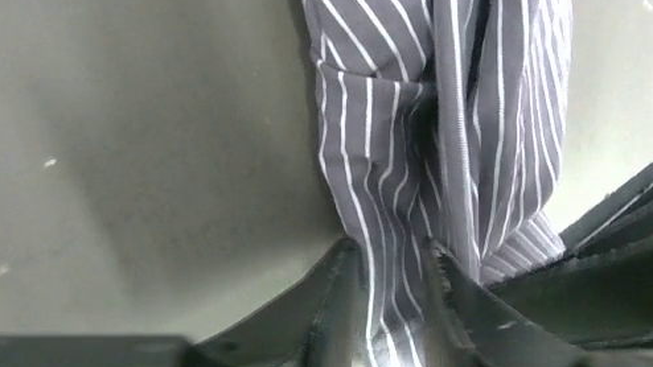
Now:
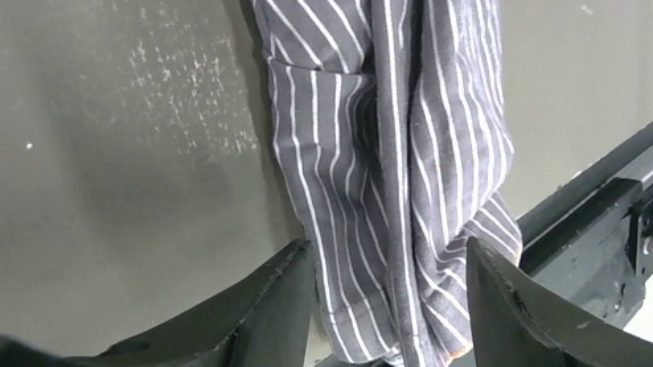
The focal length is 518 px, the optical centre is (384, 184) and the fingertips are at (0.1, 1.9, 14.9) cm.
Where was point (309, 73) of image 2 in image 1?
[364, 80]
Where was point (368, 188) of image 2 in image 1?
[416, 205]
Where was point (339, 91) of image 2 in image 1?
[396, 101]
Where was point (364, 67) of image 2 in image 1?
[424, 75]
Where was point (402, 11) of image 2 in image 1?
[468, 10]
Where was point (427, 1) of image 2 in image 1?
[496, 4]
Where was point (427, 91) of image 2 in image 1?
[483, 105]
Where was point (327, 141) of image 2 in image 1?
[379, 155]
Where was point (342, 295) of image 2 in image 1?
[381, 321]
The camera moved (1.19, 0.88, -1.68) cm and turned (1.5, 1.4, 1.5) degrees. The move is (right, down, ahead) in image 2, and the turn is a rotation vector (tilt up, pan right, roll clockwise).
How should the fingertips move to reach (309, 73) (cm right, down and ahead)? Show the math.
In image 1: (364, 80)
Lens distortion: small
With the camera's turn undone = (364, 80) rotated by (-1.5, -1.4, -1.5) degrees = (349, 95)
Disparity in x = 349 - 309 = 40 px
Pixels from centre = 349 - 384 = -35 px
Depth = (focal length * move right - pixels from centre * move ahead) / disparity = (518 * 1.19 - (-35) * (-1.68)) / 40 = (616.42 - 58.8) / 40 = 557.62 / 40 = 13.9 cm
Right of the camera = (x - centre x) * depth / focal length = (309 - 384) * 13.9 / 518 = -2.0 cm
Down from the camera = (y - centre y) * depth / focal length = (73 - 184) * 13.9 / 518 = -3.0 cm
Offset = (right, down, depth) - fingertips = (-2.0, -3.0, 13.9) - (0.1, 1.9, 14.9) = (-2.1, -4.9, -1.0) cm
Would closing now pinch that exact spot? no
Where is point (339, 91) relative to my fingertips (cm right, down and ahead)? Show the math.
In image 1: (396, 101)
Lens distortion: small
With the camera's turn undone = (396, 101) rotated by (-1.5, -1.4, -1.5) degrees = (381, 115)
Disparity in x = 381 - 339 = 42 px
Pixels from centre = 381 - 384 = -3 px
Depth = (focal length * move right - pixels from centre * move ahead) / disparity = (518 * 1.19 - (-3) * (-1.68)) / 42 = (616.42 - 5.04) / 42 = 611.38 / 42 = 14.6 cm
Right of the camera = (x - centre x) * depth / focal length = (339 - 384) * 14.6 / 518 = -1.3 cm
Down from the camera = (y - centre y) * depth / focal length = (91 - 184) * 14.6 / 518 = -2.6 cm
Offset = (right, down, depth) - fingertips = (-1.3, -2.6, 14.6) - (0.1, 1.9, 14.9) = (-1.4, -4.5, -0.3) cm
Would closing now pinch that exact spot? no
